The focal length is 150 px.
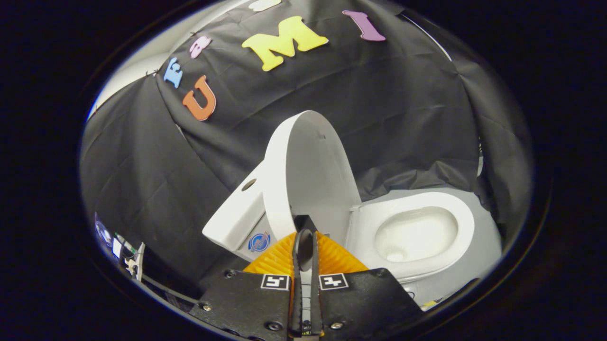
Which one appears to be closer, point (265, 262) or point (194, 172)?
point (265, 262)

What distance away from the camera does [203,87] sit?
0.710m

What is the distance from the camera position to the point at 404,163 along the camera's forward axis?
0.875 metres

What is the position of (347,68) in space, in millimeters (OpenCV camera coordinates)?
(202, -608, 581)

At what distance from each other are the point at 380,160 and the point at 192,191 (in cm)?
143.7

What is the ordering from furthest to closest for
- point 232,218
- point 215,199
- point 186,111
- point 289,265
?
point 215,199, point 186,111, point 232,218, point 289,265

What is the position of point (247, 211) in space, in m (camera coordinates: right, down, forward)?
(-0.106, 0.080, 0.247)

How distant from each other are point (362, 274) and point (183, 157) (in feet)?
4.490

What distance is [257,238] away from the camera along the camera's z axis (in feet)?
0.799

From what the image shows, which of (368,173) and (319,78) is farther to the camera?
(368,173)

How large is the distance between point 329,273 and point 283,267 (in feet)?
0.101

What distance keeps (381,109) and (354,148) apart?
0.324 metres

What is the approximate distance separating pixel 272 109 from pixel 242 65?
0.402 meters

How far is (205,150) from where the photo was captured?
103.7 cm

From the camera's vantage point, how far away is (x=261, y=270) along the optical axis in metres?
0.076

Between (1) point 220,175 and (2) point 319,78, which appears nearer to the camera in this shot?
(2) point 319,78

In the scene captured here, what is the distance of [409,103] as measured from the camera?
2.049 ft

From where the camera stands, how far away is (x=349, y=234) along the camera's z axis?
424mm

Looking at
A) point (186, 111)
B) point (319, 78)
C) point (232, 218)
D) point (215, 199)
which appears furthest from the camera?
point (215, 199)

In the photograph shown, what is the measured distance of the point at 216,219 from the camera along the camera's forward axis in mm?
262

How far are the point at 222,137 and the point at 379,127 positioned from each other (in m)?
1.041

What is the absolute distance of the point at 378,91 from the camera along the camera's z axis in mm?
635

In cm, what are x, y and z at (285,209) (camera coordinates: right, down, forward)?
(-2.1, 3.9, 13.7)
